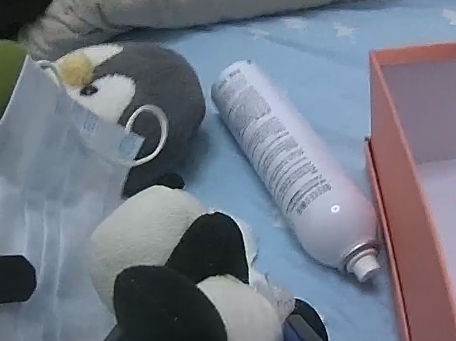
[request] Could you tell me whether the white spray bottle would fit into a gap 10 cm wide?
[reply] yes
